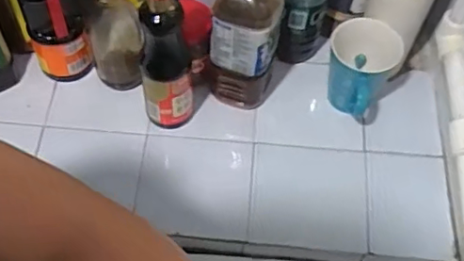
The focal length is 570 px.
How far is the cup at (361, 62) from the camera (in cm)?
75.8
